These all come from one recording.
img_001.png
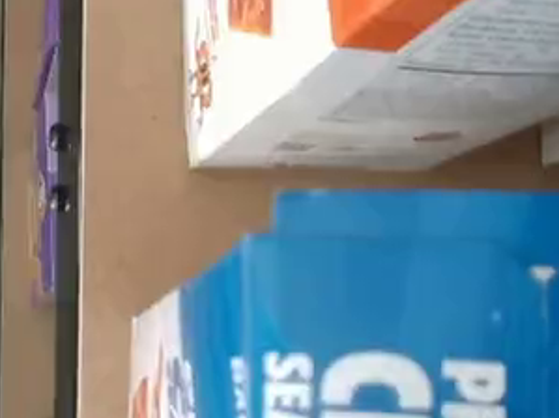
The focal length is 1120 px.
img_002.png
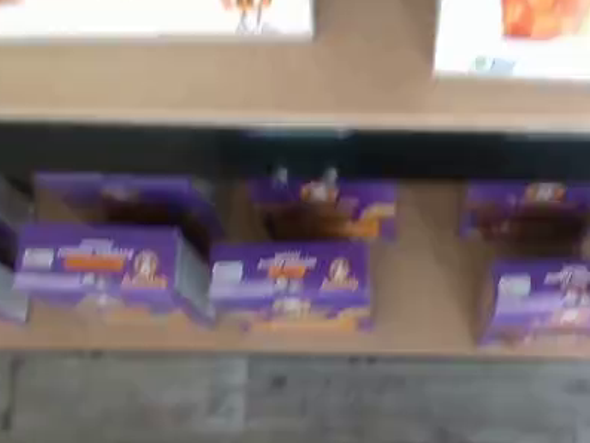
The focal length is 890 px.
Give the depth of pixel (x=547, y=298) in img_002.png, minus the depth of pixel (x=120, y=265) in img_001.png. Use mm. 427mm.
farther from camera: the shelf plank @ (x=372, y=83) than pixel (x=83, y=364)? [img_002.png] Nope.
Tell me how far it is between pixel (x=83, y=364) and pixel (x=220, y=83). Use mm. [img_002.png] 813mm.
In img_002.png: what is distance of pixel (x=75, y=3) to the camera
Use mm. 315mm.
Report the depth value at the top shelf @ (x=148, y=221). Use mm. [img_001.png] 323mm.
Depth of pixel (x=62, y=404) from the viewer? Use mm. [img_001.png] 354mm.
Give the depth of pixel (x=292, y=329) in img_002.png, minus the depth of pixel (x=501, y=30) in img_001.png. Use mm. 758mm.
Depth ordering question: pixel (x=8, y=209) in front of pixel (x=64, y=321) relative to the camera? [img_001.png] Nope.
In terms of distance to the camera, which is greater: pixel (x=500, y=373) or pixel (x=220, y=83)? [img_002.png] Pixel (x=500, y=373).
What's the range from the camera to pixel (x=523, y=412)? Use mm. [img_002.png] 999mm.
